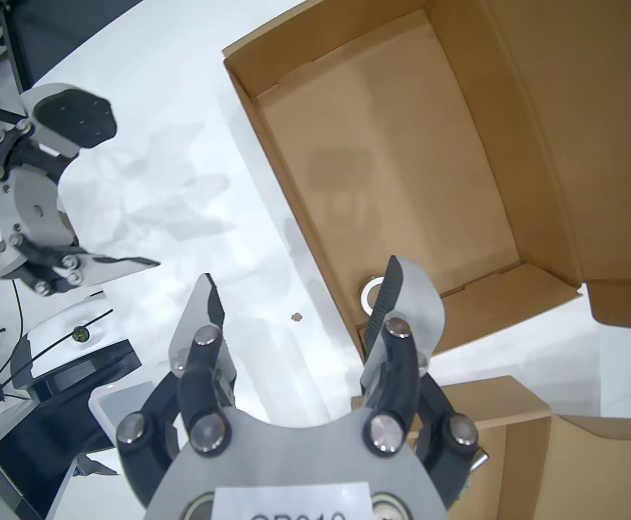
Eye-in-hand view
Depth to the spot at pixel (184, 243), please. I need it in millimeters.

294

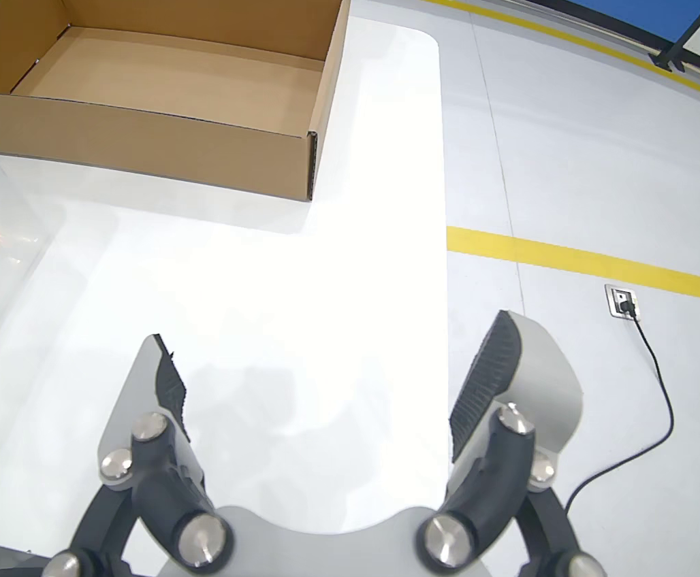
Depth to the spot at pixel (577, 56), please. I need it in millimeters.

1689

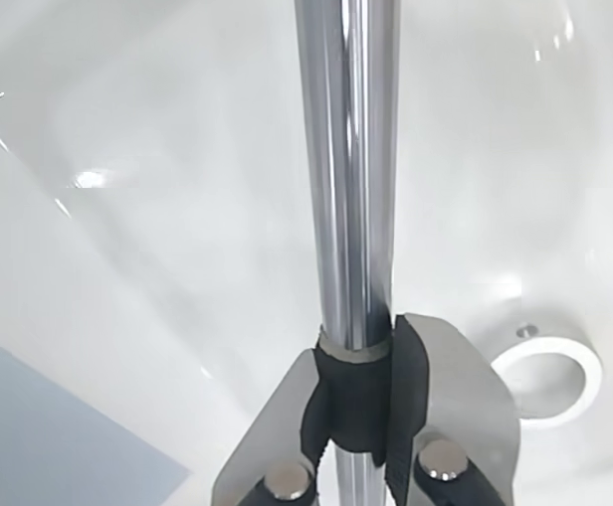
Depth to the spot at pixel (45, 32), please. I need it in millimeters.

164

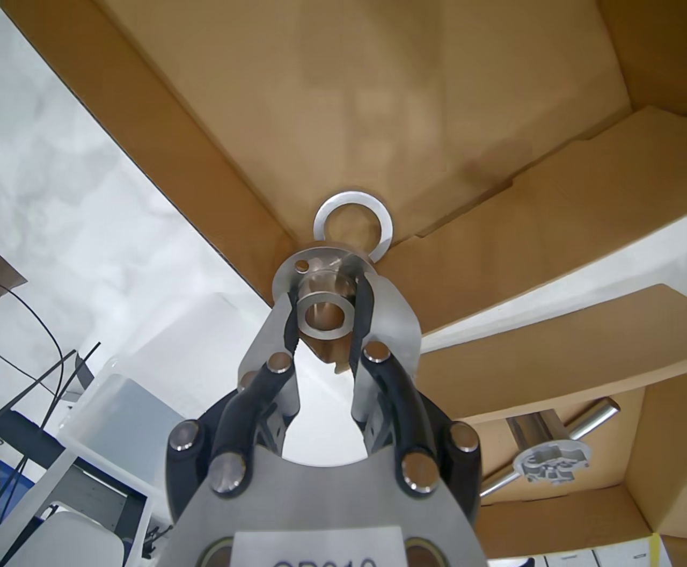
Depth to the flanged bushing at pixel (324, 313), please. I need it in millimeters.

136

